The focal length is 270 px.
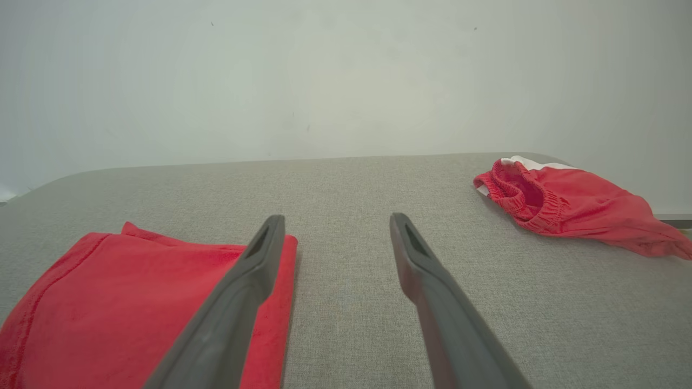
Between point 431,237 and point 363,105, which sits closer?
point 431,237

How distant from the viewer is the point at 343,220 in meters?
0.288

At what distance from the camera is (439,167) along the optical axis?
0.392 m

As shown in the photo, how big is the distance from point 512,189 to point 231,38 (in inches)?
19.19

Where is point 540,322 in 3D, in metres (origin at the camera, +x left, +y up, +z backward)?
(-0.145, -0.097, -0.192)

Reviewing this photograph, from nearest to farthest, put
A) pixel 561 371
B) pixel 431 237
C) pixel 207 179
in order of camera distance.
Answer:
pixel 561 371 < pixel 431 237 < pixel 207 179

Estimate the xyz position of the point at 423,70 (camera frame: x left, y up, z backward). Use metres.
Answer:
(-0.139, 0.216, -0.469)

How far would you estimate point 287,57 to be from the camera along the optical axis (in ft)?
1.525

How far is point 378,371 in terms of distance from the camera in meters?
0.169

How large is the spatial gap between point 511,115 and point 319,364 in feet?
1.770

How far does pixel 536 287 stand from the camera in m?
0.215

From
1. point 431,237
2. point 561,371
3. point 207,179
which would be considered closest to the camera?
point 561,371

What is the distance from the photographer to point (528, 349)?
178 mm

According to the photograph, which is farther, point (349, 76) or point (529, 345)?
point (349, 76)

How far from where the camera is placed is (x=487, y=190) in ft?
1.052

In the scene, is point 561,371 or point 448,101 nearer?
point 561,371

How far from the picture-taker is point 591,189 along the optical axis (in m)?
0.286

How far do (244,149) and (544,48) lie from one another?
58.5cm

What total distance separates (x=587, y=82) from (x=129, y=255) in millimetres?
726

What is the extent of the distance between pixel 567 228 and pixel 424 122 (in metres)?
0.324

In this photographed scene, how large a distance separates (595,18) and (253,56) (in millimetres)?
590

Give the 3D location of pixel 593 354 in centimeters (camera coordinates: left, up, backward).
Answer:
(-17.1, -11.1, -17.3)

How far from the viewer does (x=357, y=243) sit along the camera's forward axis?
0.846ft
